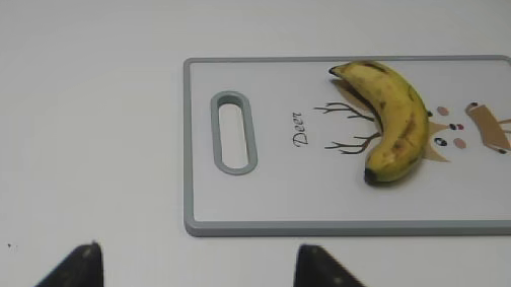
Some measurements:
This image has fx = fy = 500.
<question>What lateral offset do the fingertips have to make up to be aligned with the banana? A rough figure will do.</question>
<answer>Looks like 18 centimeters right.</answer>
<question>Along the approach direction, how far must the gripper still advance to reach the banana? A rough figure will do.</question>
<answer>Still 34 centimeters.</answer>
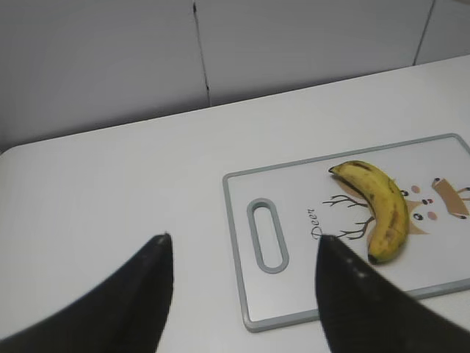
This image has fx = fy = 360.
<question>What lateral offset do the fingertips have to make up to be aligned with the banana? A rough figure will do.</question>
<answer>Looks like 17 centimeters right.</answer>
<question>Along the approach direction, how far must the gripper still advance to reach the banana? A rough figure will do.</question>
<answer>Still 31 centimeters.</answer>
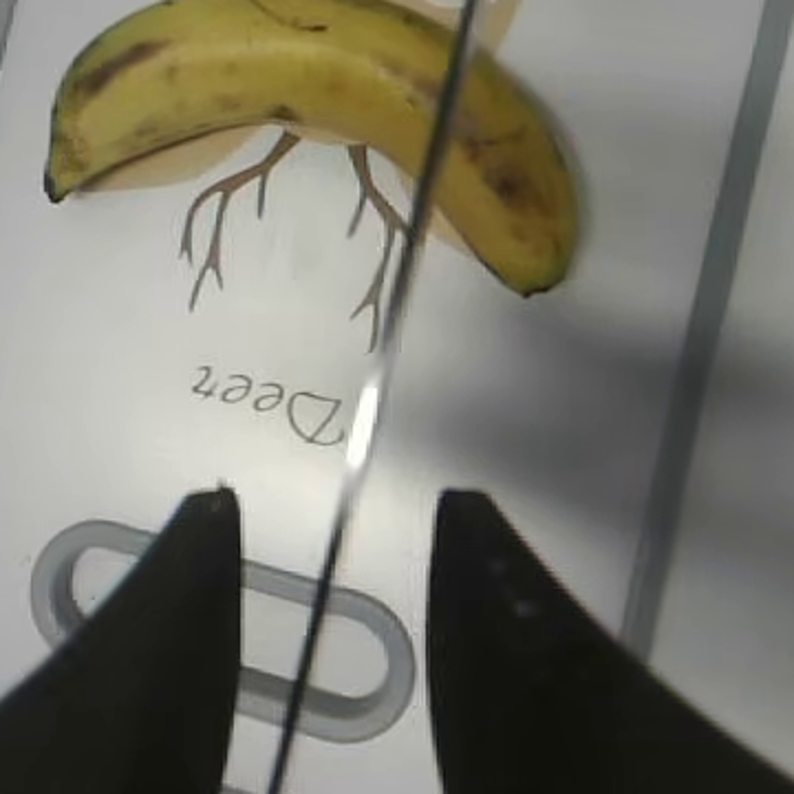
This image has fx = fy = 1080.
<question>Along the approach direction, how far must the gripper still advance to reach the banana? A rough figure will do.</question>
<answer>Still 17 centimeters.</answer>
